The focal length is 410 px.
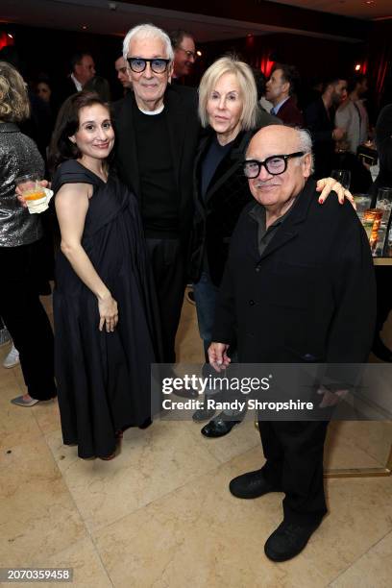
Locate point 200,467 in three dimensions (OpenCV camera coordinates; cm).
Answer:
(2, 82, 192)

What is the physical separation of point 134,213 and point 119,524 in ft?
4.18

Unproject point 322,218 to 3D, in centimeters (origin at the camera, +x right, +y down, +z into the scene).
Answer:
(37, -22, 119)

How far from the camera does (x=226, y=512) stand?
1.71m

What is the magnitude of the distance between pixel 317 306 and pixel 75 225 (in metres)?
0.90

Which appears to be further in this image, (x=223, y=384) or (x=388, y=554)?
(x=223, y=384)

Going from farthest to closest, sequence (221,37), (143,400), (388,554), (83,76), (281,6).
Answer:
(221,37), (281,6), (83,76), (143,400), (388,554)

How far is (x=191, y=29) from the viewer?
10914mm

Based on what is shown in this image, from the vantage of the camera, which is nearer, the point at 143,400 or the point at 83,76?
the point at 143,400

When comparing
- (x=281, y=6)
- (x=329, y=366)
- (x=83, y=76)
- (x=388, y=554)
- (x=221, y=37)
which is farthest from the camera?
(x=221, y=37)

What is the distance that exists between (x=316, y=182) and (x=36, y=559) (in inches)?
67.1

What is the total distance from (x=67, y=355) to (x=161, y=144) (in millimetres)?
1006

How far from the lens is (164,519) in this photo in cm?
167

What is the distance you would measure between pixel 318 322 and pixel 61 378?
110 centimetres

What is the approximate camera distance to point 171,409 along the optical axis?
230cm

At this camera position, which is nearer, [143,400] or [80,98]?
[80,98]

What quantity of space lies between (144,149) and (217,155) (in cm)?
32

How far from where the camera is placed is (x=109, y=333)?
5.65 ft

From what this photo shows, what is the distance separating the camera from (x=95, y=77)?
130 inches

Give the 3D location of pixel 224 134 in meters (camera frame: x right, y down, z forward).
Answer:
(0.12, -0.66, 1.68)

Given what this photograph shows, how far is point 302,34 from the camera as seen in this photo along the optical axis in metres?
10.8

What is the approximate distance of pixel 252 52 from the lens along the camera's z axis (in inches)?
497

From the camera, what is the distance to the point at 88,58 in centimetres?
414
